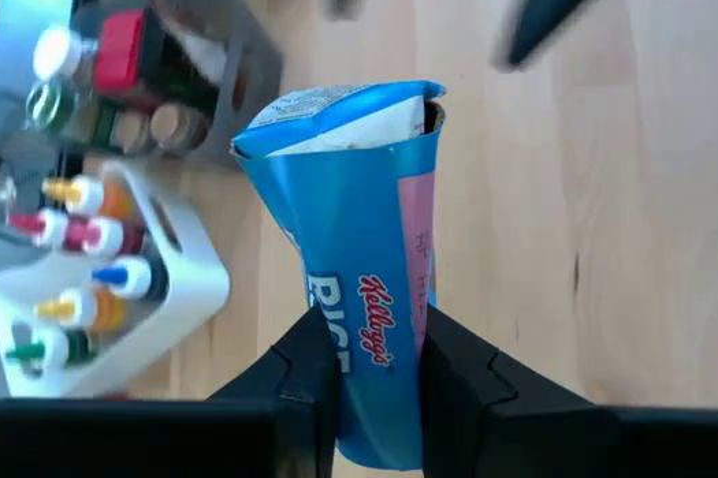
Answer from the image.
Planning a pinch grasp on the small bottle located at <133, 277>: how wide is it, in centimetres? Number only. 3.0
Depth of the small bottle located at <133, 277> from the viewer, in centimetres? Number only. 30.5
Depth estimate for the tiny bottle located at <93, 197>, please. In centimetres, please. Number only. 34.1
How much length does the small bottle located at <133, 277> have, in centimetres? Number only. 5.0
